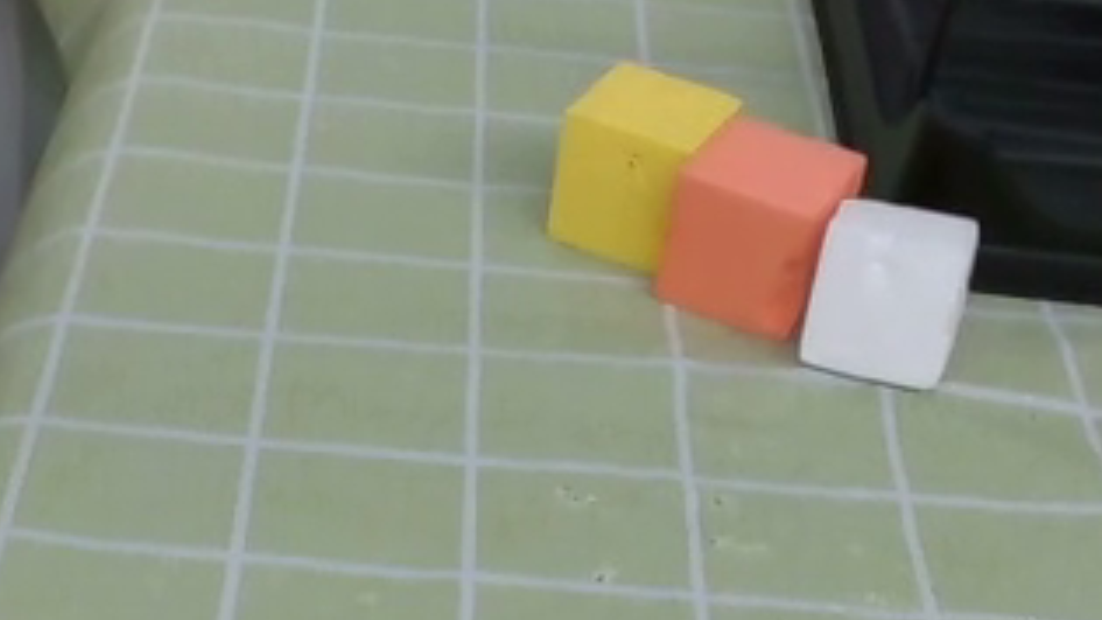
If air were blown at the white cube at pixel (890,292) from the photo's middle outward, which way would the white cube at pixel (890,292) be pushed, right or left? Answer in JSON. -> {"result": "right"}
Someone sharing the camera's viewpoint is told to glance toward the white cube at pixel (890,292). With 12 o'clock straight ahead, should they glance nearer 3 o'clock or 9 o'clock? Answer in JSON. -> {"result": "3 o'clock"}
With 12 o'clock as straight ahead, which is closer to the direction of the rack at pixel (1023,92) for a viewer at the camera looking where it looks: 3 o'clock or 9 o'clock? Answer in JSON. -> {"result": "3 o'clock"}
